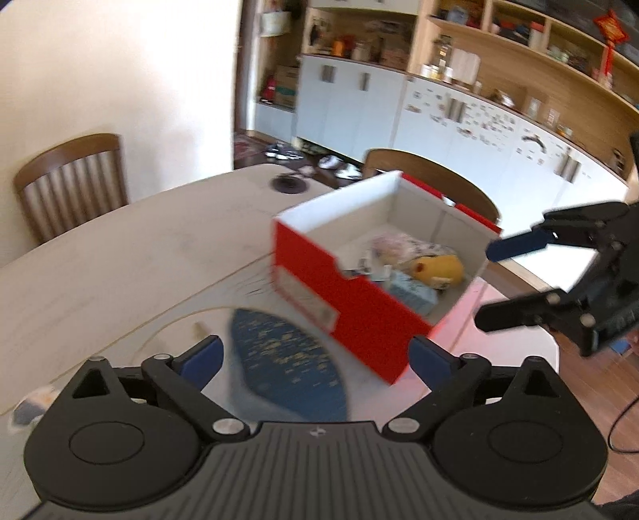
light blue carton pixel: (411, 292)
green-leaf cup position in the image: Can't see any green-leaf cup.
